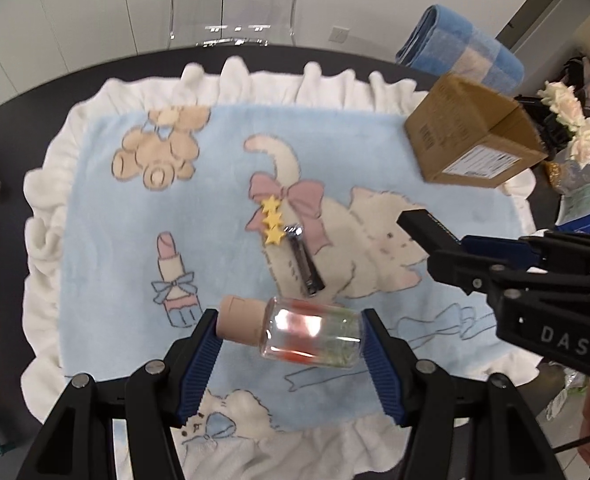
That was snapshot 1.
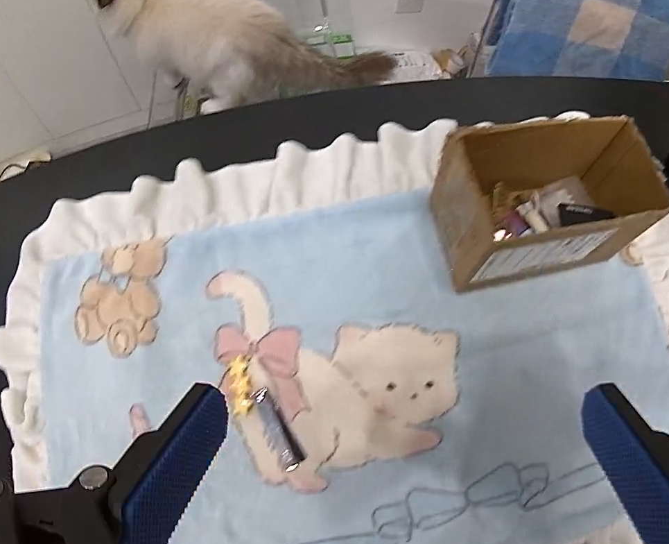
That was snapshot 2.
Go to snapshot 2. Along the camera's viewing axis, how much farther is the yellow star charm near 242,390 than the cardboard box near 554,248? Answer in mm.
55

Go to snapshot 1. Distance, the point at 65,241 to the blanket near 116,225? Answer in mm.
65

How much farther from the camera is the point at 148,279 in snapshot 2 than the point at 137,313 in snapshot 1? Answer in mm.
182

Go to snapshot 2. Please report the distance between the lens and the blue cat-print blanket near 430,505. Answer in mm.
309

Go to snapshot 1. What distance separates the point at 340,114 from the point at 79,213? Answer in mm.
334

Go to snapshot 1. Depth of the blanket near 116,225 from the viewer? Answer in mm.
227

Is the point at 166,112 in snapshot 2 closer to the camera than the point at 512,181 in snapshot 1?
no

